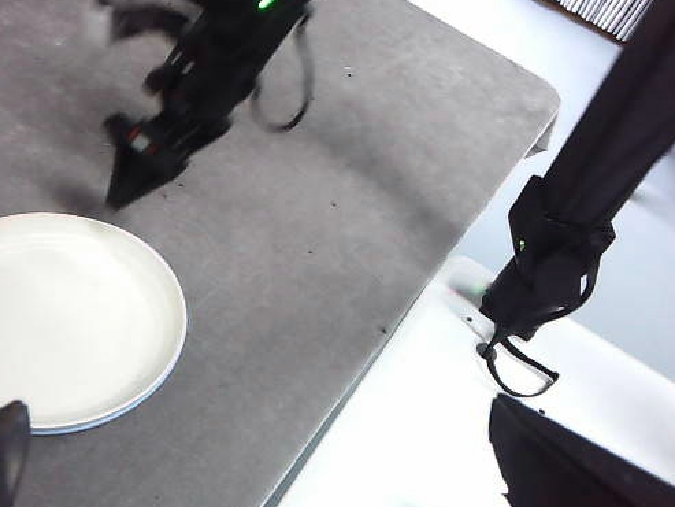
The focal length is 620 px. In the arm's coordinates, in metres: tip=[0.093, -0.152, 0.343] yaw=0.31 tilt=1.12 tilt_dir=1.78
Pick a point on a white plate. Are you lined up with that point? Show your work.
White plate: pixel (39, 315)
Going straight down, the gripper lands: below the image
Error right in the image ≈ -0.123 m
Error up in the image ≈ 0.247 m
Image right, in the arm's axes = (cos(yaw), sin(yaw)) = (cos(0.31), sin(0.31)) = (0.952, 0.305)
Image up, in the arm's axes = (-sin(yaw), cos(yaw)) = (-0.305, 0.952)
Move = error right × image right + error up × image up = -0.123 × (0.952, 0.305) + 0.247 × (-0.305, 0.952) = (-0.192, 0.198) m
Goal = tip + move = (0.093, -0.152) + (-0.192, 0.198) = (-0.099, 0.046) m
Length of the move = √((-0.192)² + 0.198²) = 0.276 m
Lined up (within 0.02 m)? 0.276 ≥ 0.02, so no
